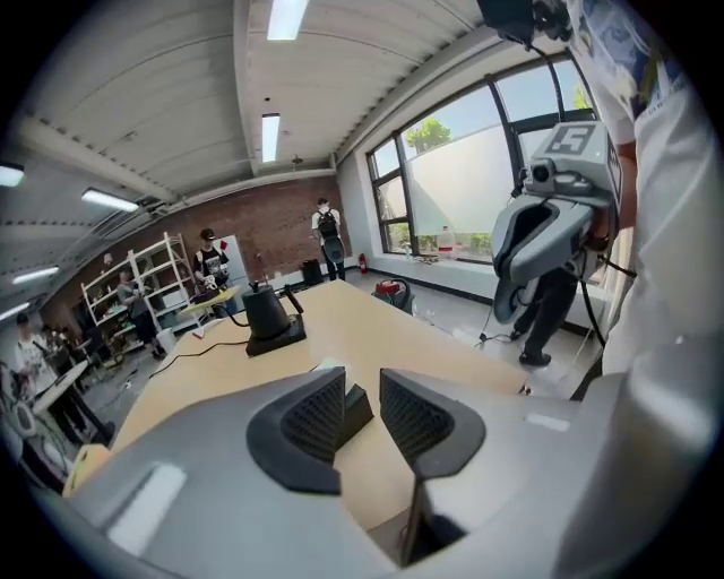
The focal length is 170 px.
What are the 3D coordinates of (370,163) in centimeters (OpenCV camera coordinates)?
(19.2, -255.1, 306.5)

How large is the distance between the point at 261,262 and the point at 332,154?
116.48 inches

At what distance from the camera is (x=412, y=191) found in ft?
8.254

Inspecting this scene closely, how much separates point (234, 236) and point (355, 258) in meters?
2.802

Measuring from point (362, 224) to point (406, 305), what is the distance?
99.75 inches

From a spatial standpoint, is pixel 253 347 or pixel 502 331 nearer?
pixel 253 347

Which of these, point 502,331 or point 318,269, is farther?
point 318,269

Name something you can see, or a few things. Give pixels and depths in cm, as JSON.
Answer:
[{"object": "table", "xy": [386, 327], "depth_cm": 49.1}]

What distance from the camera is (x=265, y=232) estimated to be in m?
3.433

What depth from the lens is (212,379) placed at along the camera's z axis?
1.210 ft

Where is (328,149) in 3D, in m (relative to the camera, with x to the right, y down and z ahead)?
(-0.696, -2.949, 3.051)

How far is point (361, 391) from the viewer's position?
227 mm

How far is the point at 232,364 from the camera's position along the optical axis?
42.9cm

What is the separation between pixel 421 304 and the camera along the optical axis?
2.084 m

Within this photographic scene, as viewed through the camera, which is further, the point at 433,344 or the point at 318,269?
the point at 318,269

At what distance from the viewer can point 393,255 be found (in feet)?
11.106

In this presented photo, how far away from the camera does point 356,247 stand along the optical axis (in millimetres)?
4145

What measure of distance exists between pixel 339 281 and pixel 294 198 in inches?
139.49
